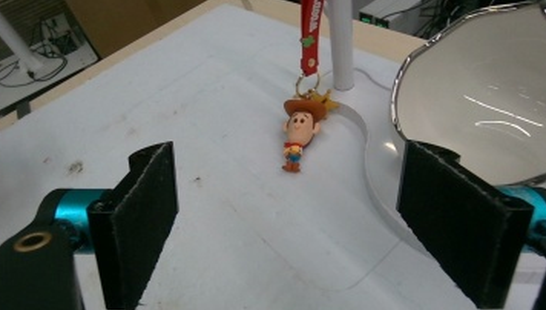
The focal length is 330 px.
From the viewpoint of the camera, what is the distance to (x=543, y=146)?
0.785 feet

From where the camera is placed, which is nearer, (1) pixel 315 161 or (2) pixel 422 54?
(2) pixel 422 54

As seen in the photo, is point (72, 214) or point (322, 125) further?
point (322, 125)

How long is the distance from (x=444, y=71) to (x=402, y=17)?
128.9cm

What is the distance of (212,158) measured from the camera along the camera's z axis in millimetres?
324

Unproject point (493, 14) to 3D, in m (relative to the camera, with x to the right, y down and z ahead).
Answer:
(0.141, -0.090, 0.220)

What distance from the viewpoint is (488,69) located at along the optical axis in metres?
0.24

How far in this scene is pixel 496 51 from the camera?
9.19 inches

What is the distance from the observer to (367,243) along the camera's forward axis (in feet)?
0.80

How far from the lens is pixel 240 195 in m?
0.29

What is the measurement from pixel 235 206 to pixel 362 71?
192 millimetres

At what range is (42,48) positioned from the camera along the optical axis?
5.996 feet

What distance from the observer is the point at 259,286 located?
0.23 metres

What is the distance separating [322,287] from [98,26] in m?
1.80

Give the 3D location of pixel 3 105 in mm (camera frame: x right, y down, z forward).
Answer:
(-1338, -247, 1557)

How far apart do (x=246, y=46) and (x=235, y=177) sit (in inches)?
8.80

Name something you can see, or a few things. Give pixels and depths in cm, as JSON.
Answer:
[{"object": "red strap", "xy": [310, 19], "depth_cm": 27.7}, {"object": "white mat", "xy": [235, 235], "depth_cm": 26.4}, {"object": "white upright post", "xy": [339, 28], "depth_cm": 29.4}]

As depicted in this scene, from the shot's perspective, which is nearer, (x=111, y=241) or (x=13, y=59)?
(x=111, y=241)
